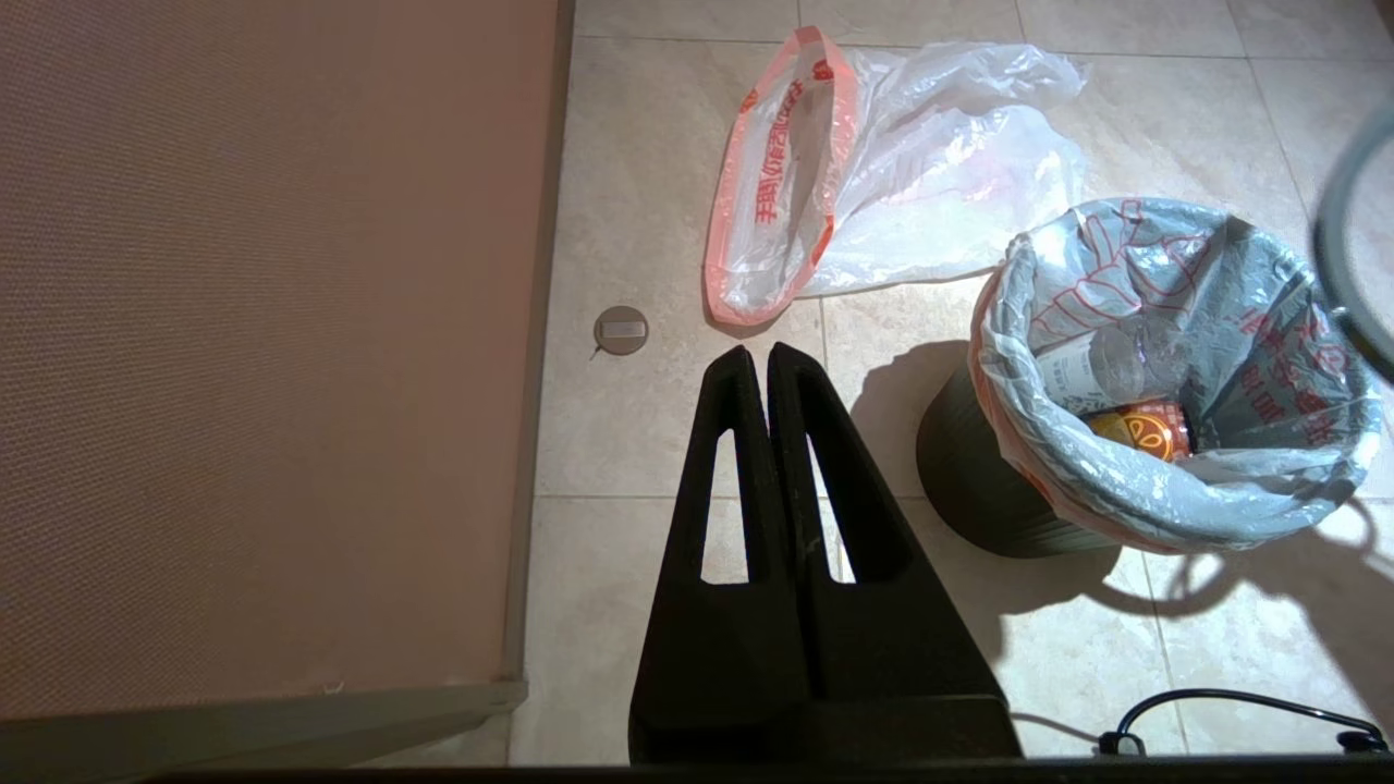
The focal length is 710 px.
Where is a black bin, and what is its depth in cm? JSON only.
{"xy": [969, 480], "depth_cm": 62.3}
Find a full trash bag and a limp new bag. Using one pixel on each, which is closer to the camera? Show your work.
Full trash bag: pixel (1154, 480), depth ~ 42.7 cm
Limp new bag: pixel (927, 162), depth ~ 84.1 cm
Comparison: 42.7 < 84.1
Closer: full trash bag
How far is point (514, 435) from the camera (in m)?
0.633
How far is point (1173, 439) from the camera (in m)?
0.558
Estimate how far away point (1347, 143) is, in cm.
92.4
